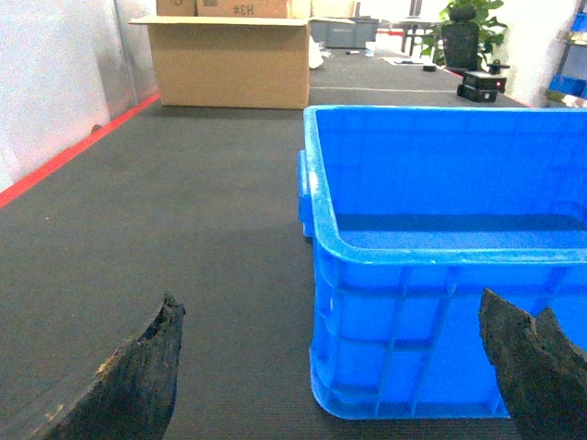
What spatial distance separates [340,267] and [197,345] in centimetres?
20.9

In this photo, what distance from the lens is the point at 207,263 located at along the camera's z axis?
0.472 meters

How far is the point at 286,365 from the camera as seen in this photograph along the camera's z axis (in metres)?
0.338

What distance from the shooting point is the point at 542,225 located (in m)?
0.527

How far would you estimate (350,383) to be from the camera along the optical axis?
270mm

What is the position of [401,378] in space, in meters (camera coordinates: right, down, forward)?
(0.078, 0.115, 0.265)

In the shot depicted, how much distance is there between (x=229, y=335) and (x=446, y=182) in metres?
0.361

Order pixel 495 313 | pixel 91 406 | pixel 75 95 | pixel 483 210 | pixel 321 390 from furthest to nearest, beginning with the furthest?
pixel 75 95 > pixel 483 210 > pixel 321 390 > pixel 495 313 > pixel 91 406

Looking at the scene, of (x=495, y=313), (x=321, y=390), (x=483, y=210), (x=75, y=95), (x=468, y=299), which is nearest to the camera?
(x=495, y=313)

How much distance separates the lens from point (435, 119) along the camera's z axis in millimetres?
478

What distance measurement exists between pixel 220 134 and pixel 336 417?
2.552 ft

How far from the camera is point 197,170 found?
743 millimetres

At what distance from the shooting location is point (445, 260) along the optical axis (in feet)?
0.670

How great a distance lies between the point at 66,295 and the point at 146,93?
39.37 inches

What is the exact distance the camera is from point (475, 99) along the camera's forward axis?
50.90 inches

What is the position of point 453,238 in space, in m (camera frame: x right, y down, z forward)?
(0.217, 0.025, 0.503)

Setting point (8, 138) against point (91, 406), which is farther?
point (8, 138)

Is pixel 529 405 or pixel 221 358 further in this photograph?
pixel 221 358

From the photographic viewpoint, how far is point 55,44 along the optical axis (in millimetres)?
824

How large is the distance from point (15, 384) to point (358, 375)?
0.295m

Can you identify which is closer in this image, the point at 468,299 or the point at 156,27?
the point at 468,299

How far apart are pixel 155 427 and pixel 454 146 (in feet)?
1.651

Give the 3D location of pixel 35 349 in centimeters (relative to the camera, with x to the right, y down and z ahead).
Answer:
(-24.6, 12.4, 35.6)
